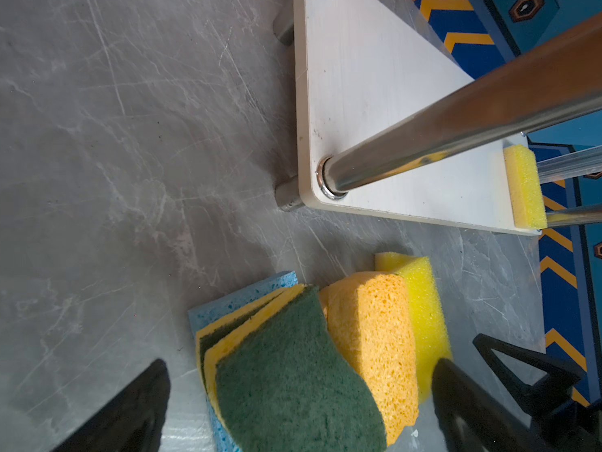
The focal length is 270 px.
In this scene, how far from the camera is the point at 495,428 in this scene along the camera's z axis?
0.069 m

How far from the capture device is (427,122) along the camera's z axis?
12.9 centimetres

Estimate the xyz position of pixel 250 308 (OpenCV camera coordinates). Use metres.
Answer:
(-0.031, 0.047, 0.167)

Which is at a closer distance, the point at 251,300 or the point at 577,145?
the point at 251,300

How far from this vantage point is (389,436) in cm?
19.7

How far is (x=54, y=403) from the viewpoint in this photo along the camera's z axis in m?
0.147

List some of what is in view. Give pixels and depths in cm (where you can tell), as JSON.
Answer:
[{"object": "green-top sponges", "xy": [293, 386], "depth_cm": 14.0}, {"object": "blue sponge", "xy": [228, 447]}]

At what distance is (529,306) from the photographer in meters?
0.572

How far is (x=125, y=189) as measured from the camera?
0.177 m

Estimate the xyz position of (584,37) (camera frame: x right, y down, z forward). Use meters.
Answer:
(0.092, -0.057, 0.087)

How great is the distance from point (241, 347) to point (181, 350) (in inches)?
3.18

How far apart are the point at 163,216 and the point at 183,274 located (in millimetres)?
39

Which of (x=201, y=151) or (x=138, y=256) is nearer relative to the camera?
(x=138, y=256)

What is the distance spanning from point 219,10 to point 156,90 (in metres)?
0.097

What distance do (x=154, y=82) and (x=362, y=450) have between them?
0.864 ft

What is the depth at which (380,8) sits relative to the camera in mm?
261

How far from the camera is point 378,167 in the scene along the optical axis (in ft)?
0.512
